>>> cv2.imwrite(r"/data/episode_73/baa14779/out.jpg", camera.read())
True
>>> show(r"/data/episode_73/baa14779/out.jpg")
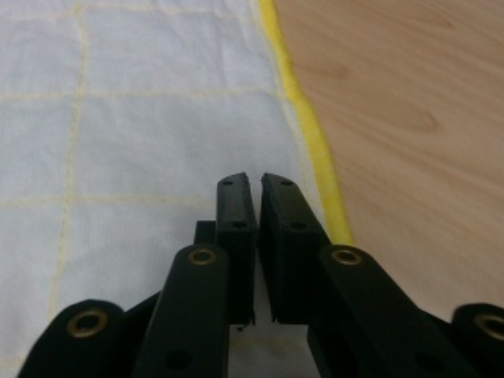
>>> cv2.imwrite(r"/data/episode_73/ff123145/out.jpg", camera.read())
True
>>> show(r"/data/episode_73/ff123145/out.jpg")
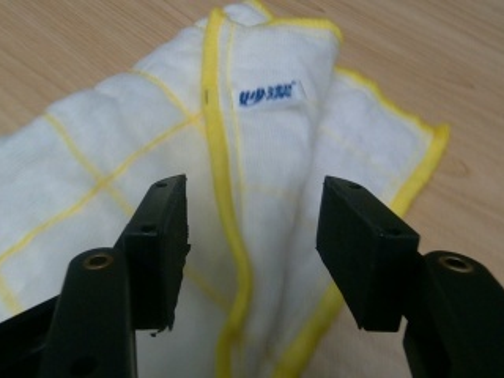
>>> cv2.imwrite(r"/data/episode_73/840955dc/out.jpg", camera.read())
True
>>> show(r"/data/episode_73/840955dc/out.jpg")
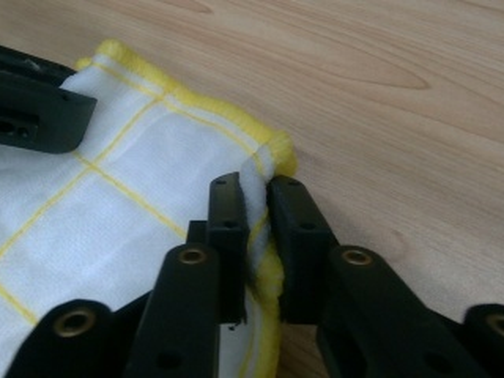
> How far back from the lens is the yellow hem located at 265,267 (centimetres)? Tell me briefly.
About 8.2 cm from the camera.
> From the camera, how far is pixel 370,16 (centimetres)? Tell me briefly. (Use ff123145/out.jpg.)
Looks like 22.7 cm.
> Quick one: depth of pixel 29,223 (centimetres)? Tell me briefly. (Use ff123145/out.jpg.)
It's 11.1 cm away.
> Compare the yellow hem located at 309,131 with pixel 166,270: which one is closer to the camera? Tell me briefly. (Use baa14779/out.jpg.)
Going with pixel 166,270.
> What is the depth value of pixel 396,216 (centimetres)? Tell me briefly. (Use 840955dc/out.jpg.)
Roughly 11.4 cm.
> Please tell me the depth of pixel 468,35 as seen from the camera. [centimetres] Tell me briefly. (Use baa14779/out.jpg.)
Roughly 17.1 cm.
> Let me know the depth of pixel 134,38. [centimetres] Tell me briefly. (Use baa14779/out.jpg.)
14.3 cm or so.
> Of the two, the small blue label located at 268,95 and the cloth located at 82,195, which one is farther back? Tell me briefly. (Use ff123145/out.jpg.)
The small blue label, I'd say.
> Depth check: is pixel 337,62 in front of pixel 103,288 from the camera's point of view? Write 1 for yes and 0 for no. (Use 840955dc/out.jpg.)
0
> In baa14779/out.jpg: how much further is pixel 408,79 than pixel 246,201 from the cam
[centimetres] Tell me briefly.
Around 6.5 cm, I think.
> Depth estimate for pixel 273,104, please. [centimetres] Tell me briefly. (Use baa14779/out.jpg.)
Pixel 273,104 sits about 13.8 cm away.
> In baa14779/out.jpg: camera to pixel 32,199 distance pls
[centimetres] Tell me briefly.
Depth: 10.6 cm.
